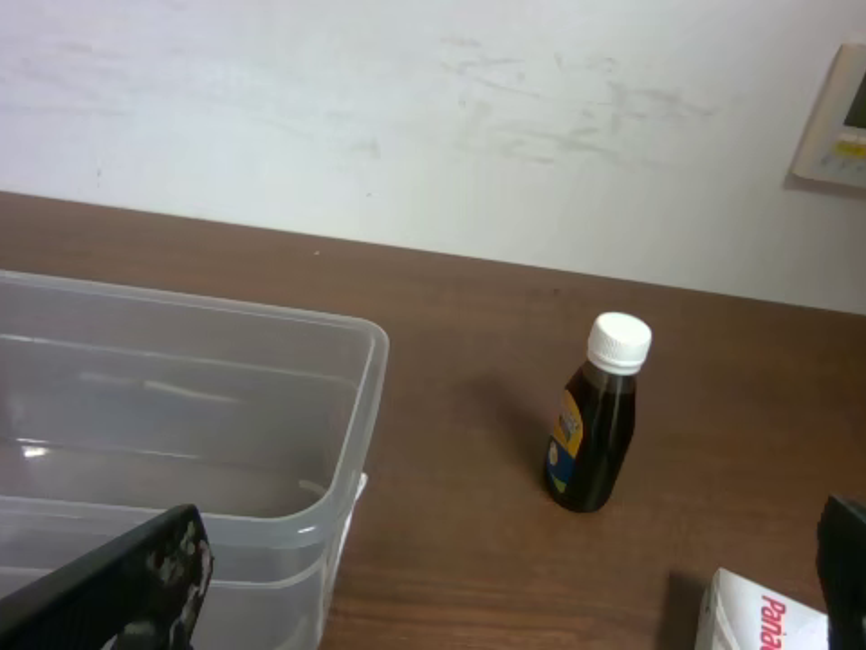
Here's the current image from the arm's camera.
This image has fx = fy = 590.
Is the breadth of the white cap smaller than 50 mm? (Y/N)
Y
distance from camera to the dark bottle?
It's 313 mm away.
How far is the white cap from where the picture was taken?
294 mm from the camera.
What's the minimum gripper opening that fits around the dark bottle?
38 mm wide.
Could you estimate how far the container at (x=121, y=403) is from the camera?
That's 296 mm.
